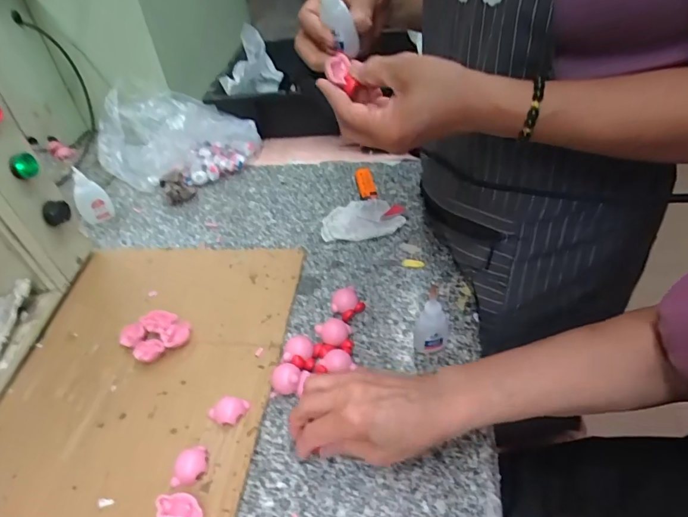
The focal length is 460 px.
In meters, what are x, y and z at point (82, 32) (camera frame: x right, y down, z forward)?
(-0.498, -0.430, 0.871)

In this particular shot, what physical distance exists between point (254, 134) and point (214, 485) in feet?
1.922

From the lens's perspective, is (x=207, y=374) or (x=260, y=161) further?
(x=260, y=161)

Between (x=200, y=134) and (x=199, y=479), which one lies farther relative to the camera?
(x=200, y=134)

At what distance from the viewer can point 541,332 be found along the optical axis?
51.6 centimetres

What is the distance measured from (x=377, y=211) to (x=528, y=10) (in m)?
0.334

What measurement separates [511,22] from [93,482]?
19.88 inches

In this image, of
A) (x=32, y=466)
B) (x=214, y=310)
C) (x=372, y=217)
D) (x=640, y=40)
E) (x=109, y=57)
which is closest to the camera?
(x=640, y=40)

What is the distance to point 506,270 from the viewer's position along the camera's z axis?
480 mm

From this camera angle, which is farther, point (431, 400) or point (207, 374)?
point (207, 374)

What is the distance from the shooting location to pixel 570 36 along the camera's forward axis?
35.2 cm

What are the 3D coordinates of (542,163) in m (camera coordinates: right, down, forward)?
(0.177, -0.085, 0.409)

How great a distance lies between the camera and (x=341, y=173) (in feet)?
2.470

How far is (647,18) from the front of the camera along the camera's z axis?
0.337 m

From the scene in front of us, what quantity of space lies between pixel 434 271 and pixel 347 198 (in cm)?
20.5

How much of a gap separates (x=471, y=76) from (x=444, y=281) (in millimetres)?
257

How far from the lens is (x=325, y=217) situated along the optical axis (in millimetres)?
643

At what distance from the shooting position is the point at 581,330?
0.379 m

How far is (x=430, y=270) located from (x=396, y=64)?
0.272 meters

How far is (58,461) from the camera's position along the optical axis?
408mm

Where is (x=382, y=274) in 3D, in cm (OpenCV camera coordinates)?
(4.8, 1.9, 56.1)

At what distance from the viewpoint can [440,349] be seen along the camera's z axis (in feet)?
1.533

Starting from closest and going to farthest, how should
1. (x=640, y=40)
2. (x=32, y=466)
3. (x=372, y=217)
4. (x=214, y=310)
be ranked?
(x=640, y=40)
(x=32, y=466)
(x=214, y=310)
(x=372, y=217)
